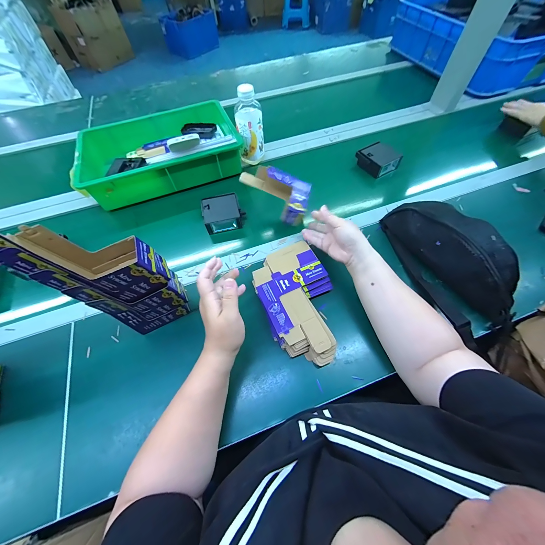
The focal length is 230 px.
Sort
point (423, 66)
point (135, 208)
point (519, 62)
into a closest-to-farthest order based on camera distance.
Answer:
1. point (135, 208)
2. point (519, 62)
3. point (423, 66)

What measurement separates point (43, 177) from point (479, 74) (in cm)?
232.0

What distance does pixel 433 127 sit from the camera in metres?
0.892

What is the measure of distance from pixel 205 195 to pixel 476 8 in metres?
0.904

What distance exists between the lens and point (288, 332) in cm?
39.8

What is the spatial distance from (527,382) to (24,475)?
2.568 feet

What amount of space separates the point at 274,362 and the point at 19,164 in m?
2.038

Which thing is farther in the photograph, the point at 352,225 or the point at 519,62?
the point at 519,62

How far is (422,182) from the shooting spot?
1056 mm

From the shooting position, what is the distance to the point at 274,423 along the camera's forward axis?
1.197 ft

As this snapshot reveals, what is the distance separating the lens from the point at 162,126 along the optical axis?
2.343 feet

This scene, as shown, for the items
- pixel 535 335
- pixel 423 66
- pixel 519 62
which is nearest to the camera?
pixel 535 335

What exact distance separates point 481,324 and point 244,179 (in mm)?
562

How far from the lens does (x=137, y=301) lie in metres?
0.360

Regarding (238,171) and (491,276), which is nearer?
(491,276)

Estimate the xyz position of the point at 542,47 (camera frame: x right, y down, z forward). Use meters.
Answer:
(0.825, -0.690, 0.708)

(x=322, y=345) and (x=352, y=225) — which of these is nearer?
(x=322, y=345)

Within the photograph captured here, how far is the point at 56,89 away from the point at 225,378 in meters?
2.148

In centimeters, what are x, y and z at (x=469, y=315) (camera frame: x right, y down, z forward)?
(37.5, 8.3, 44.0)

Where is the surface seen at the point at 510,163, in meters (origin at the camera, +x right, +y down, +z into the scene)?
(0.793, -0.365, 0.772)

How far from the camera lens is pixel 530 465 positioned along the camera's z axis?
6.80 inches

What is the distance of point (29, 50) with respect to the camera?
1304 millimetres

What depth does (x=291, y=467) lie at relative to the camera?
237mm
